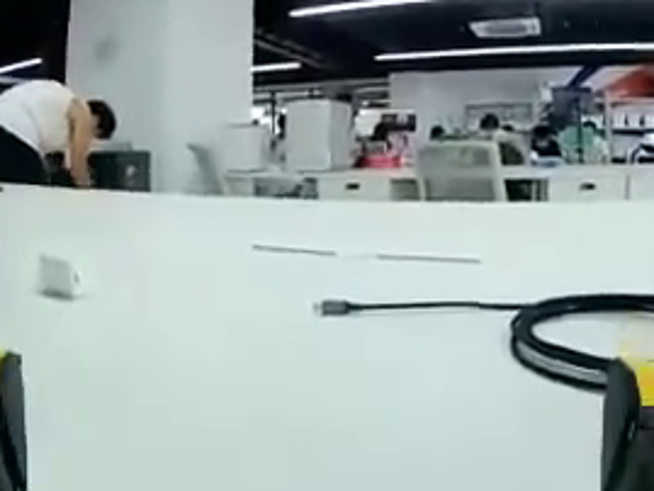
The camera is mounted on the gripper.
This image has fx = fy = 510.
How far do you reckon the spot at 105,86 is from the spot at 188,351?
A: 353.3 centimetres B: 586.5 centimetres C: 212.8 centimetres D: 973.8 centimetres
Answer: A
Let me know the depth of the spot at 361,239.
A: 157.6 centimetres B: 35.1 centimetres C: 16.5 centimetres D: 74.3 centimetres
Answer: D
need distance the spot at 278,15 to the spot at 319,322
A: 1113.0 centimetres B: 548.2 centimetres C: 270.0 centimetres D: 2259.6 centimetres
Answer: B
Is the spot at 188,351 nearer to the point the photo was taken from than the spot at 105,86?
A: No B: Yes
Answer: B
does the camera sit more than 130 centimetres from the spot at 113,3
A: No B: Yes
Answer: B
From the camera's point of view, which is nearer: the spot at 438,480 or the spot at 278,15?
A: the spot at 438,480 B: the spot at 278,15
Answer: A
